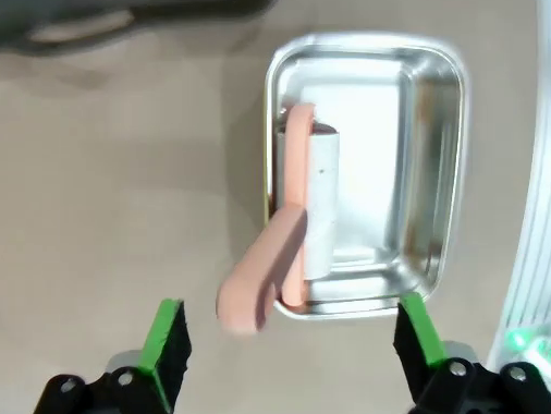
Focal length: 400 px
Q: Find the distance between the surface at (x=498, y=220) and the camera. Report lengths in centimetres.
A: 32.2
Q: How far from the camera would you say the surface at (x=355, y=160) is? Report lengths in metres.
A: 0.293
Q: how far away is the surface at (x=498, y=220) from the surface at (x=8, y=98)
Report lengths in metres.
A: 0.433
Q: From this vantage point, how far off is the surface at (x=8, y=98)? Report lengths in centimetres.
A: 25.7
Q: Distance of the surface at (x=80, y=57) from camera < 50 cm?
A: Yes.
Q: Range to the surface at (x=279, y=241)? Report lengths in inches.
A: 7.4
